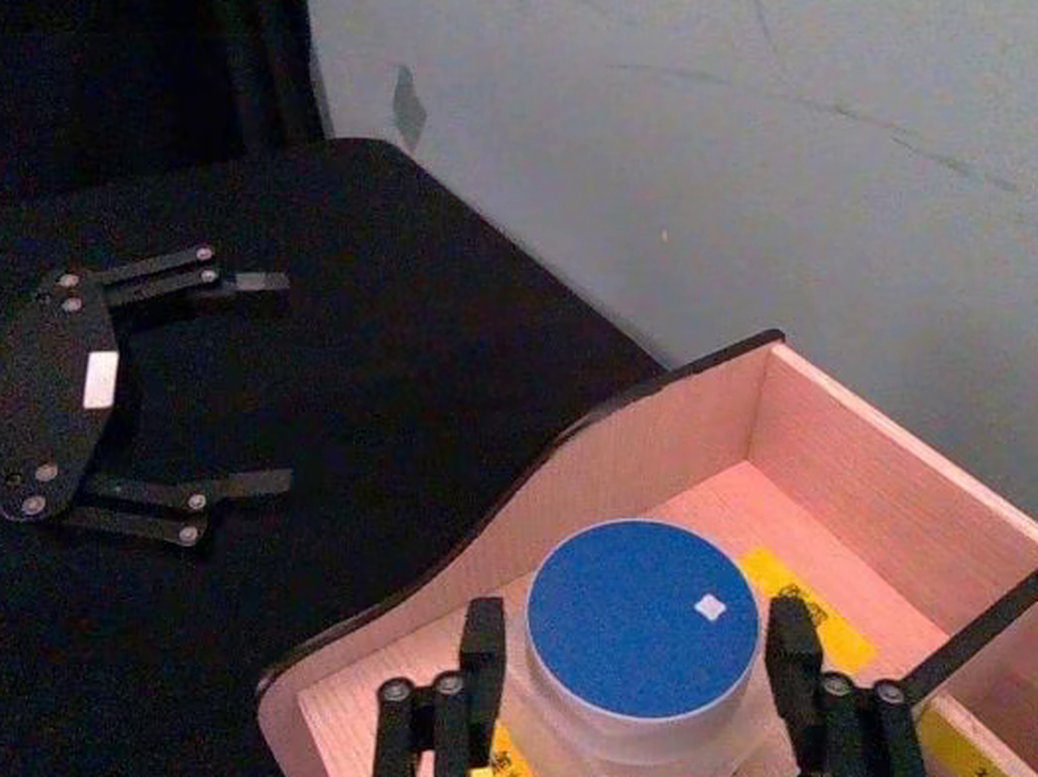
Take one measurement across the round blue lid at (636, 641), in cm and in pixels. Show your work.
Real span ≈ 3.9 cm
Opposite edges: (619, 712), (666, 525)
Span in the image = √((666 - 619)² + (712 - 525)²) = 193 px
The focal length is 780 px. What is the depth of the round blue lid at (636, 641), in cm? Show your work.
Depth = focal length · real span / span in the image = 780 · 3.9 / 193 = 15.8 cm
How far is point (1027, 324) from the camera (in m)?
0.282
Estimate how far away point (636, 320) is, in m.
0.498
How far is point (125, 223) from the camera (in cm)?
58.9
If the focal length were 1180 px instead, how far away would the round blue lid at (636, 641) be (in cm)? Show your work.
Depth = focal length · real span / span in the image = 1180 · 3.9 / 193 = 23.8 cm
